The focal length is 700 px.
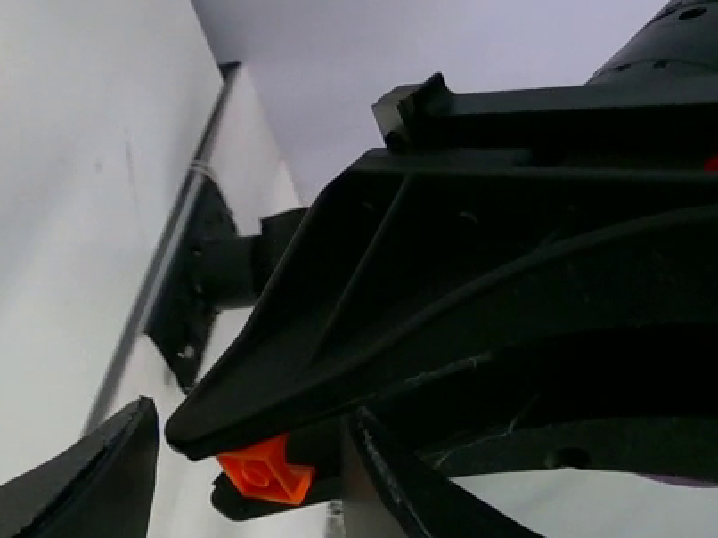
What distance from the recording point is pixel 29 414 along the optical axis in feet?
1.25

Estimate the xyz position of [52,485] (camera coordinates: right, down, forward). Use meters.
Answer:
(-0.042, 0.029, 0.089)

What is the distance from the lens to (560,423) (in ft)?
0.47

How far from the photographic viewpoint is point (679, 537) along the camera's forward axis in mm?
1410

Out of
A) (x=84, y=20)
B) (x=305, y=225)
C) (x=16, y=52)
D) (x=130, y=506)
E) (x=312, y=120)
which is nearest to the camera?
(x=130, y=506)

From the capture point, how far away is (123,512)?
4.23 inches

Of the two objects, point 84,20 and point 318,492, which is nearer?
point 318,492

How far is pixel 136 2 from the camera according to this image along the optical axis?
575 mm

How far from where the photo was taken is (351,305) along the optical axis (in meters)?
0.15

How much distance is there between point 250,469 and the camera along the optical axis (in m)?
0.14

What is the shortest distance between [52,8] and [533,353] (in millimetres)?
439

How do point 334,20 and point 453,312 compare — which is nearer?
point 453,312

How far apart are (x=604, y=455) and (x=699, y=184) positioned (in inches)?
2.30

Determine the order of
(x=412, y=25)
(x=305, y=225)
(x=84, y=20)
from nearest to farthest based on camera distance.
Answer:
(x=305, y=225) < (x=84, y=20) < (x=412, y=25)

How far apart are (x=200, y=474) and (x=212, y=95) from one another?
0.38 meters

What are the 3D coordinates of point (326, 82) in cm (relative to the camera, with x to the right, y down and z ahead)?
(-3.8, -20.4, 79.1)

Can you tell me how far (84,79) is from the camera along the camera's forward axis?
0.48 m

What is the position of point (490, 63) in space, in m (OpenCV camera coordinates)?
(0.133, -0.211, 0.764)

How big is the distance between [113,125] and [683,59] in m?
0.44

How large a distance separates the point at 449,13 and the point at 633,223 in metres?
0.66

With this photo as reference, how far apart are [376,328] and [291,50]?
67.1 centimetres

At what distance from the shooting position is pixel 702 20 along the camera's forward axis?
17.3cm

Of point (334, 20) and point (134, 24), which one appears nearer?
point (134, 24)
